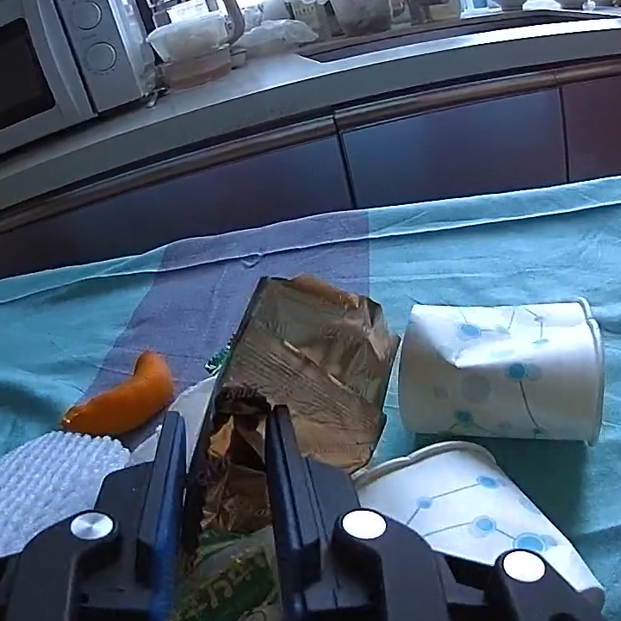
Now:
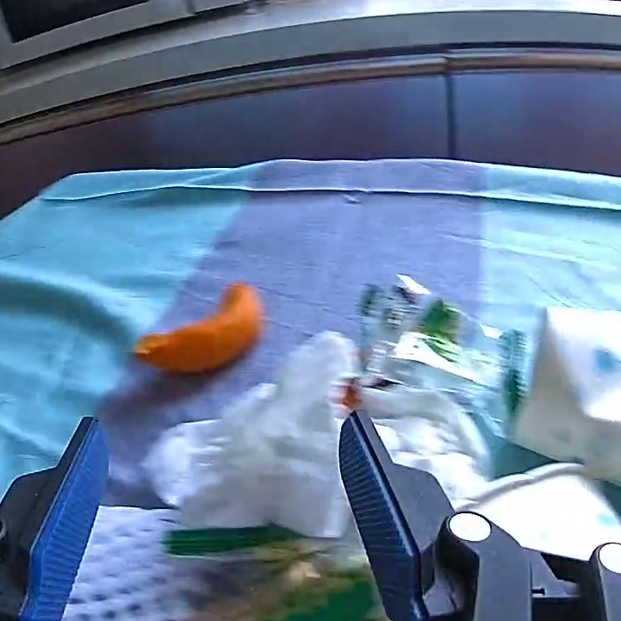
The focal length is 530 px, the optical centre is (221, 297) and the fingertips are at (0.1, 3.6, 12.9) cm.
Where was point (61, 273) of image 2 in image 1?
out of view
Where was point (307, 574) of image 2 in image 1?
[214, 571]
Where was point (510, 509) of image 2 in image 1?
[393, 491]
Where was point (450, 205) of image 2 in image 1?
[338, 252]
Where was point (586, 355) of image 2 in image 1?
[449, 328]
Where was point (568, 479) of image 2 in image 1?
[450, 456]
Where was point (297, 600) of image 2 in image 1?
[209, 595]
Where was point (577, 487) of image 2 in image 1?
[462, 462]
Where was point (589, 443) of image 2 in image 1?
[470, 412]
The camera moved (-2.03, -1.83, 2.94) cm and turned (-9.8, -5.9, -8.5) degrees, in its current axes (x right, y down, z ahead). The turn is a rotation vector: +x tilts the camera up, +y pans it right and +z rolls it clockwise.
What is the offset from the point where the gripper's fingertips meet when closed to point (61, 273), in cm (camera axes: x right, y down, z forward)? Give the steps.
In image 1: out of view, so can't triangulate
Estimated depth ~ 36.2 cm
Right of the camera ~ -11.3 cm
Down from the camera ~ -1.7 cm
Offset = (right, down, depth) - fingertips = (-11.3, -1.7, 36.2) - (0.1, 3.6, 12.9) = (-11.4, -5.3, 23.3) cm
Would the fingertips close on that exact spot? no
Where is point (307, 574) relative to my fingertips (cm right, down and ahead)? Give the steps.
In image 1: (214, 571)
Lens distortion: noticeable, but triangulation still works here
Without the rotation = (214, 571) rotated by (9.8, 5.9, 8.5) degrees = (236, 465)
Disparity in y = 465 - 574 = -109 px
Pixels from centre = 465 - 297 = 168 px
Depth = (focal length * move down - pixels from centre * move ahead) / disparity = (530 * (-1.83) - 168 * 2.94) / (-109) = (-969.9 - 493.92) / (-109) = -1463.82 / (-109) = 13.4 cm
Right of the camera ~ 2.4 cm
Down from the camera ~ 7.8 cm
Offset = (right, down, depth) - fingertips = (2.4, 7.8, 13.4) - (0.1, 3.6, 12.9) = (2.3, 4.2, 0.5) cm
Would the fingertips close on that exact spot? no
